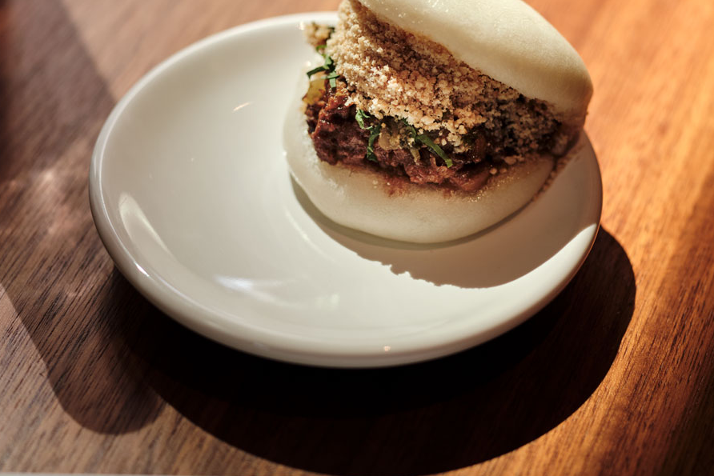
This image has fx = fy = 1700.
* **spatial distance the white ceramic plate at (x=278, y=246) to the top bun half at (x=471, y=22):** 9.3cm.
* **range to the bao bun at (x=471, y=42):** 50.4cm.
* **distance the bao bun at (x=471, y=42) to the bottom bun half at (x=402, y=195):** 5.3cm.
* **point-to-point distance the point at (x=523, y=87)–the point at (x=198, y=66):** 12.1cm.
* **the point at (x=270, y=405) → the point at (x=701, y=430) length:** 12.9cm.
* **the white ceramic plate at (x=278, y=246) distance to camera:** 52.9cm.
